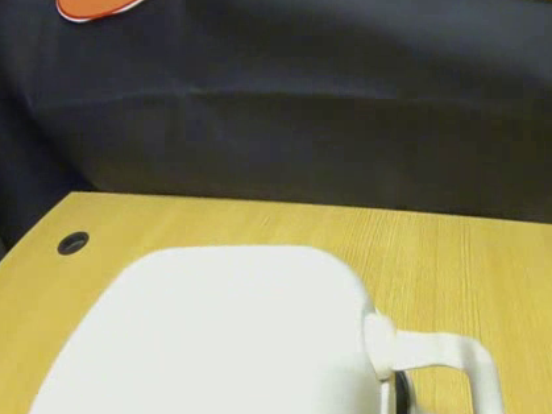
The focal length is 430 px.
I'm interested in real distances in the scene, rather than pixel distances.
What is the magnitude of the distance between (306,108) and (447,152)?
180 millimetres

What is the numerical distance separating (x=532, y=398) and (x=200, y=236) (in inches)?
17.27

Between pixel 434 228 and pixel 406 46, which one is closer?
pixel 406 46

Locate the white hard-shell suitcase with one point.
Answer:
(214, 402)

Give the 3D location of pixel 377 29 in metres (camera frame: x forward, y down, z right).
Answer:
(0.419, -0.221, 0.087)

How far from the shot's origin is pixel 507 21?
1.175 ft

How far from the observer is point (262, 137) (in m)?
0.536

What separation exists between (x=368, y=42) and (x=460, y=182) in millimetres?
224

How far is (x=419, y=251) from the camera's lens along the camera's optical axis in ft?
1.493

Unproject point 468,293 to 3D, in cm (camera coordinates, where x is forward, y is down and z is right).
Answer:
(38.0, 10.0, 19.2)

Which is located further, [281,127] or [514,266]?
[281,127]

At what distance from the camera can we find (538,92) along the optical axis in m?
0.379

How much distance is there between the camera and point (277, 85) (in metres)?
0.494

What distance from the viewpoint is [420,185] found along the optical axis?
0.494 metres

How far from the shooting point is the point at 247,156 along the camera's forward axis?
0.559 meters

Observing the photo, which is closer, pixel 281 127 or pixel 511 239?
pixel 511 239

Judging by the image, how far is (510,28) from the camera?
360 millimetres

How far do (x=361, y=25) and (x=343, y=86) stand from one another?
0.082 meters
